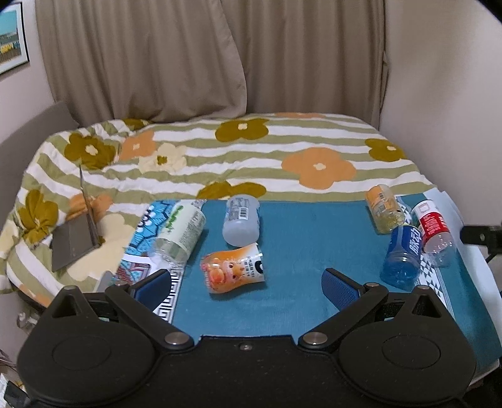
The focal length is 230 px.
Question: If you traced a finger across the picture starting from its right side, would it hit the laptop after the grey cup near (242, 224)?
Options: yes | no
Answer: yes

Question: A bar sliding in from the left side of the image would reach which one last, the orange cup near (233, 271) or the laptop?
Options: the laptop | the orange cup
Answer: the orange cup

